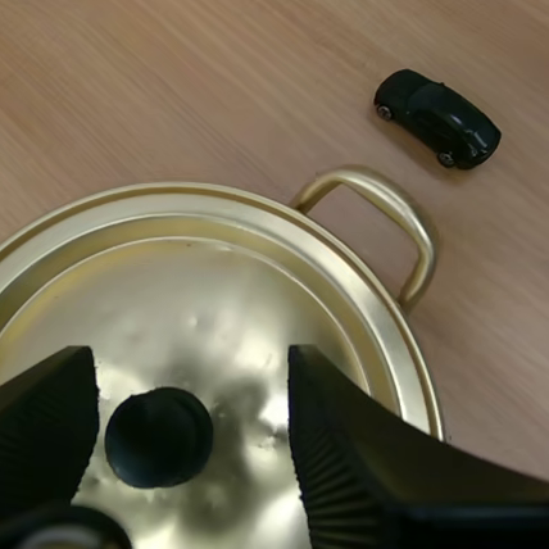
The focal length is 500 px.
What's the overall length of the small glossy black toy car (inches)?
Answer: 2.6 in.
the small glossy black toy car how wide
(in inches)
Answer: 1.1 in.
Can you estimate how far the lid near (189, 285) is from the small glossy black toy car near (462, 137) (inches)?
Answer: 6.4 in.
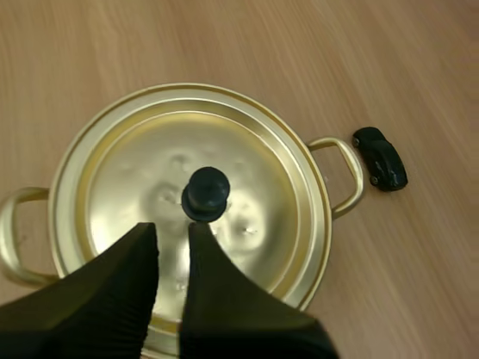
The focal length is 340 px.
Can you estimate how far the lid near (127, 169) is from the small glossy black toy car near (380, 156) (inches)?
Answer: 9.3 in.
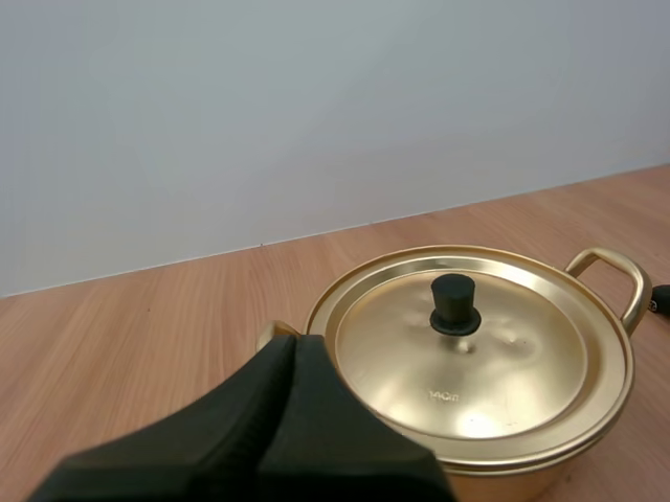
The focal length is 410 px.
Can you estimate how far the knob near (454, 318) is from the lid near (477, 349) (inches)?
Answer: 0.8 in.
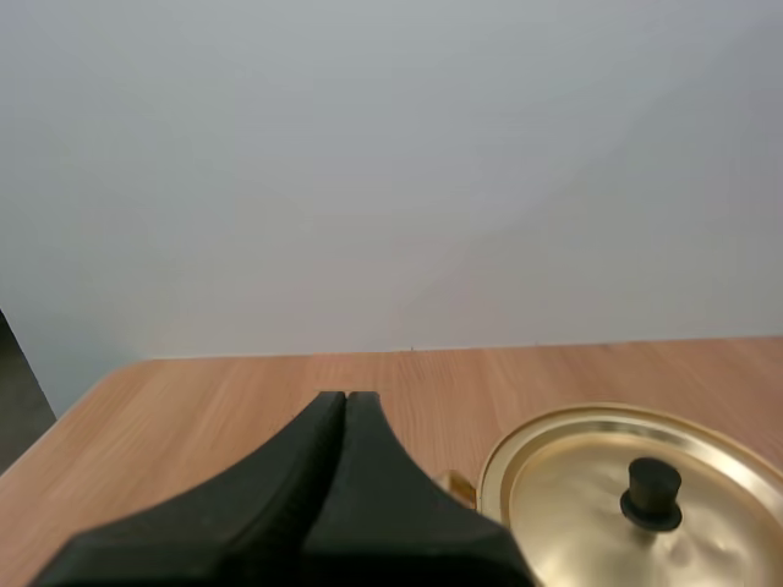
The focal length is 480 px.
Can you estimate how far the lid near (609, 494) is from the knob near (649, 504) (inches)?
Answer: 1.0 in.
